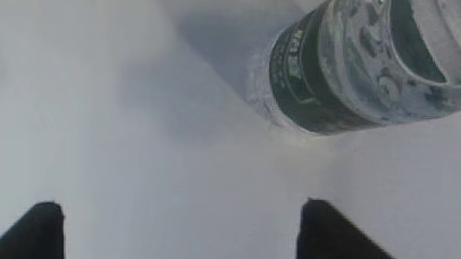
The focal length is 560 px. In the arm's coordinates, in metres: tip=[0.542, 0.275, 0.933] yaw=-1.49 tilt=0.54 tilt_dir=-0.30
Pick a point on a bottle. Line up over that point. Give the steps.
Bottle: at (429, 33)
Spot straight below the gripper: (106, 199)
Error right in the picture ≈ 0.082 m
Error up in the picture ≈ 0.057 m
Picture right, in the arm's axes = (cos(yaw), sin(yaw)) = (cos(-1.49), sin(-1.49)) = (0.081, -0.997)
Picture up, in the arm's axes = (-sin(yaw), cos(yaw)) = (0.997, 0.081)
Move = error right · picture right + error up · picture up = 0.082 · (0.081, -0.997) + 0.057 · (0.997, 0.081) = (0.063, -0.077) m
Target = tip + move = (0.542, 0.275) + (0.063, -0.077) = (0.605, 0.198) m
Length of the move = √(0.063² + (-0.077)²) = 0.099 m
Lined up before the move (within 0.02 m)? 0.099 ≥ 0.02, so no
